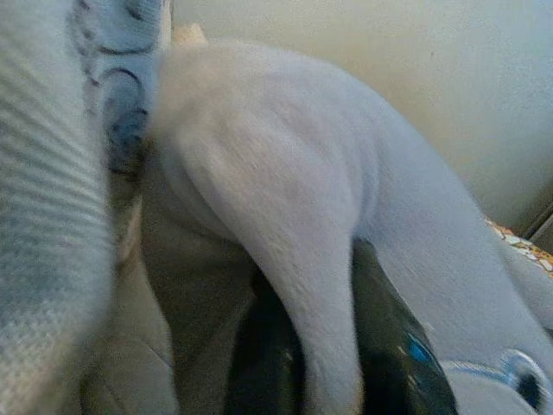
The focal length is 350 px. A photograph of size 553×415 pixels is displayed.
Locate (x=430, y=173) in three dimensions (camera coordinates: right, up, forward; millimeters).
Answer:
(50, 11, 114)

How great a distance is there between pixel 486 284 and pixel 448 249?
16 mm

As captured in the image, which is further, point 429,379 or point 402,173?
point 402,173

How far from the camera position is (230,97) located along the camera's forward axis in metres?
0.082

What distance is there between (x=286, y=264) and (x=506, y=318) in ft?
0.273

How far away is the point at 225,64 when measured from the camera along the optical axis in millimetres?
98

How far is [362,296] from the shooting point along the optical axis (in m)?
0.063

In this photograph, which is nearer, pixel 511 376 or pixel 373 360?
pixel 373 360

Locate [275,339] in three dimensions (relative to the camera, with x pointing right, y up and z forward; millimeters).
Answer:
(0, -21, 58)

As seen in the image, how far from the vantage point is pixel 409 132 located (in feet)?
0.383

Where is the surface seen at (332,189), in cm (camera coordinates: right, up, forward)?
(1.1, 0.4, 6.9)

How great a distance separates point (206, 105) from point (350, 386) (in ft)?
0.216

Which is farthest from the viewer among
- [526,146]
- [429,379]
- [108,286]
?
[526,146]

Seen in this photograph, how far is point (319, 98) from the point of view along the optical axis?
0.089 m

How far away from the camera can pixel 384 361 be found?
0.056m

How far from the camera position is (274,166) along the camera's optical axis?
65 millimetres

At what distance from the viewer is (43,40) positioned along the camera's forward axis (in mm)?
60

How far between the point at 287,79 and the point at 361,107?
0.085 ft

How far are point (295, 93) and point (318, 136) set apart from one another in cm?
1.5

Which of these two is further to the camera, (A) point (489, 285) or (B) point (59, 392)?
(A) point (489, 285)

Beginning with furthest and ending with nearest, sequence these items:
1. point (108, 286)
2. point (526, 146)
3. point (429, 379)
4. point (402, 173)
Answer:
point (526, 146) → point (402, 173) → point (108, 286) → point (429, 379)

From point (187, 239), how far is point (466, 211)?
0.090m

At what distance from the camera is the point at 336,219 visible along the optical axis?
66 millimetres
